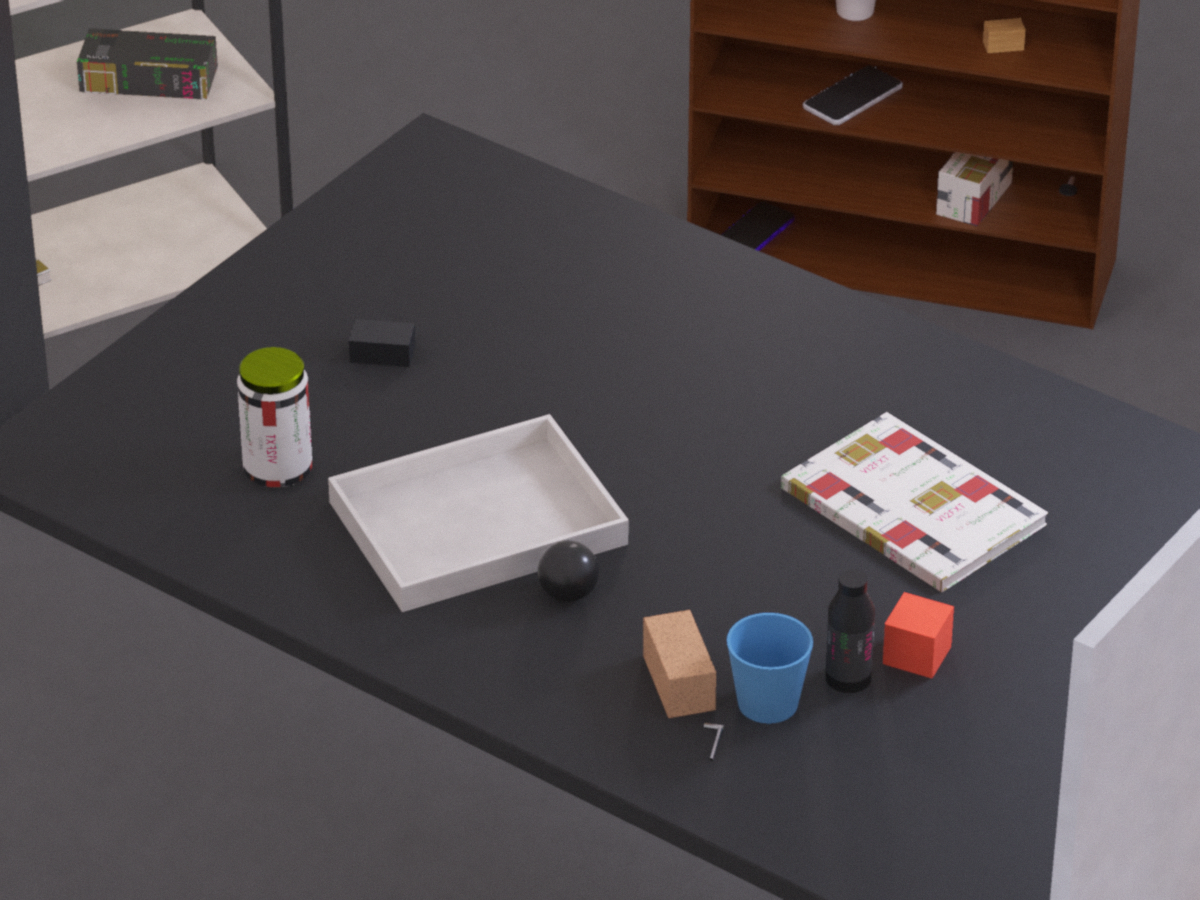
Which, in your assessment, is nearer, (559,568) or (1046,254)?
(559,568)

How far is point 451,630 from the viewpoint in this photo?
4564mm

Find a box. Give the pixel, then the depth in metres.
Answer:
[679,664], 4.437 metres

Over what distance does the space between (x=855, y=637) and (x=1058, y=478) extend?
44.6 cm

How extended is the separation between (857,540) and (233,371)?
2.545ft

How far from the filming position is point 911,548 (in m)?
4.64

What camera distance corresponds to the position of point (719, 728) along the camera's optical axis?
4.43 metres

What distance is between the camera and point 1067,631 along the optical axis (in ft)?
14.96

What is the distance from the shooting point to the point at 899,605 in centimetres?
450.9

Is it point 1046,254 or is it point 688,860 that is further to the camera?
point 1046,254

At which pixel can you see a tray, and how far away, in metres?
(475, 511), 4.717 metres

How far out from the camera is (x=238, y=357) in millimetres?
4945

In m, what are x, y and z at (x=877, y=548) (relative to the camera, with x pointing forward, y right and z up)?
(4.667, 0.306, -0.109)

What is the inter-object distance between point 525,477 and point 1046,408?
611 mm

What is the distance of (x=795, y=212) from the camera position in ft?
21.98

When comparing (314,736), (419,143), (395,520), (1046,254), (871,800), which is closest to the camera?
(871,800)

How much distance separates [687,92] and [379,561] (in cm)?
249.6

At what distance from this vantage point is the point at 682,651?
4.45 metres

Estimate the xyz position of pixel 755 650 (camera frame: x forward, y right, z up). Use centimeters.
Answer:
(446.8, 16.4, -21.2)
